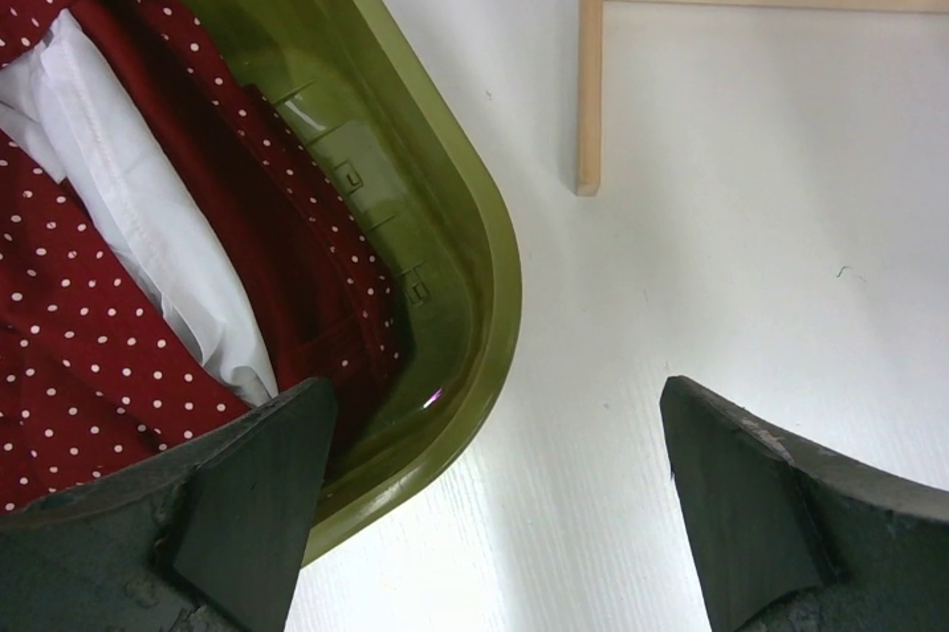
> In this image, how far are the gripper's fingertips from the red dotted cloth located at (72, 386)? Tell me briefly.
About 18.9 cm.
